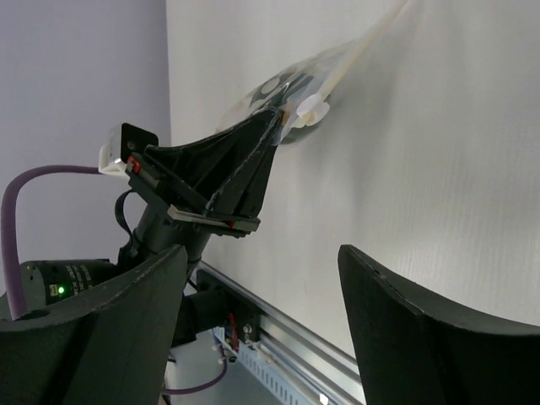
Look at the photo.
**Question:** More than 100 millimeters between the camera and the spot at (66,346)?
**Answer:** nope

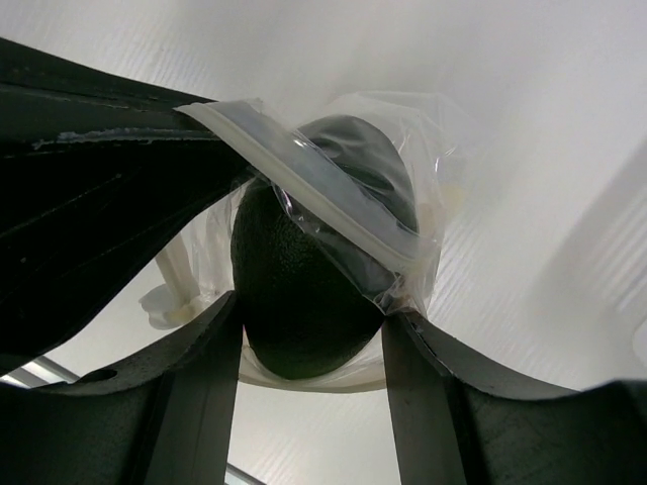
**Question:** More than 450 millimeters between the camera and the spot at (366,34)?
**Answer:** nope

